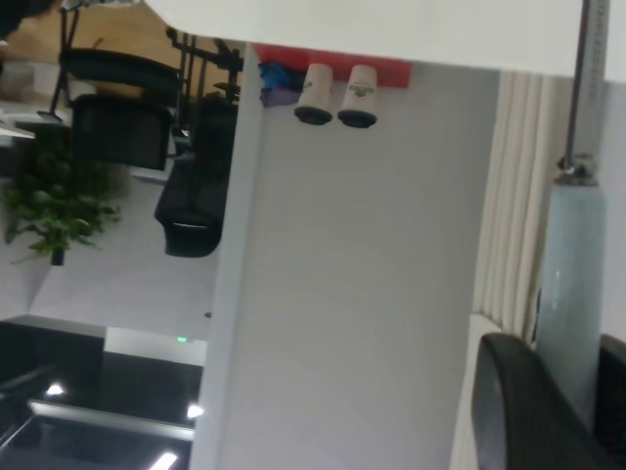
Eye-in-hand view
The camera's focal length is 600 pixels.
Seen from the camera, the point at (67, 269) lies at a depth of 18 feet.
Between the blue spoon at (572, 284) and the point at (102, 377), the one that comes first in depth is the blue spoon at (572, 284).
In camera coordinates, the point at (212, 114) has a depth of 10 feet.
